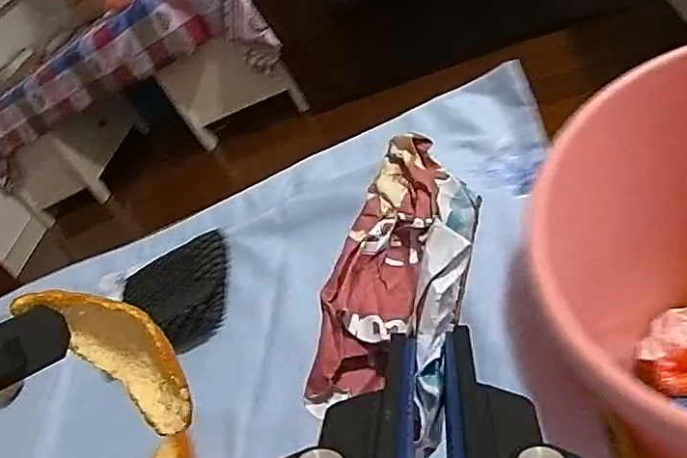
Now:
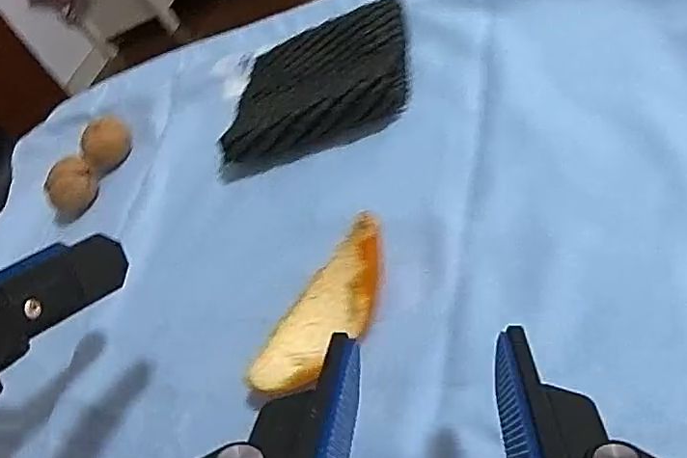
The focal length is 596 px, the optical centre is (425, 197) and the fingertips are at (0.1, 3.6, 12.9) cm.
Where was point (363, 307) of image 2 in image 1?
out of view
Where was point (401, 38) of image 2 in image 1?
[221, 265]
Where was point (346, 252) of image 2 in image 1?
[169, 439]
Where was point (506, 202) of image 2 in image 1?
[276, 401]
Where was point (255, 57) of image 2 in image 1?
[127, 277]
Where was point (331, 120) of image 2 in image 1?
[169, 337]
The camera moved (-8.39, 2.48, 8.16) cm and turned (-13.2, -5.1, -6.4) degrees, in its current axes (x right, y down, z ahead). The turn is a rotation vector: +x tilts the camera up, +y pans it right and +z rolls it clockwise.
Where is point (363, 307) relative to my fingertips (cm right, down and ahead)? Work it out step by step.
In image 1: out of view, so can't triangulate
Depth ≈ 19.5 cm
Right of the camera = (x - centre x) × depth / focal length = (363 - 425) × 19.5 / 596 = -2.0 cm
Down from the camera = (y - centre y) × depth / focal length = (307 - 197) × 19.5 / 596 = 3.6 cm
Offset = (right, down, depth) - fingertips = (-2.0, 3.6, 19.5) - (0.1, 3.6, 12.9) = (-2.1, 0.0, 6.6) cm
Between the fingers? no
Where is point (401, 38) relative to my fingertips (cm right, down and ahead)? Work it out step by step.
In image 1: (221, 265)
Lens distortion: too large to triangulate
Depth ≈ 28.1 cm
Right of the camera ≈ -1.2 cm
Down from the camera ≈ -7.7 cm
Offset = (right, down, depth) - fingertips = (-1.2, -7.7, 28.1) - (0.1, 3.6, 12.9) = (-1.3, -11.3, 15.2) cm
Between the fingers? no
